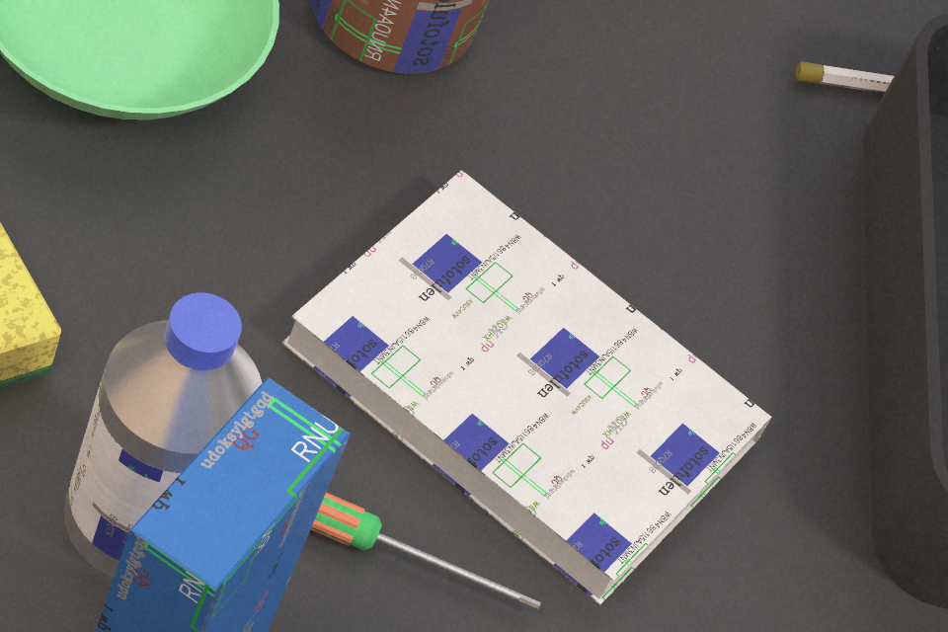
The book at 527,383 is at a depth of 1.51 m.
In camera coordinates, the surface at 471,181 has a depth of 1.57 m.
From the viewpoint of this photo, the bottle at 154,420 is 1.33 m away.
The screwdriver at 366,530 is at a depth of 1.44 m.
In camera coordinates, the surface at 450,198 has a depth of 1.56 m.
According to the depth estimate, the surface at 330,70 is 1.62 m from the camera.
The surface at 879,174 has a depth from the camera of 1.65 m.
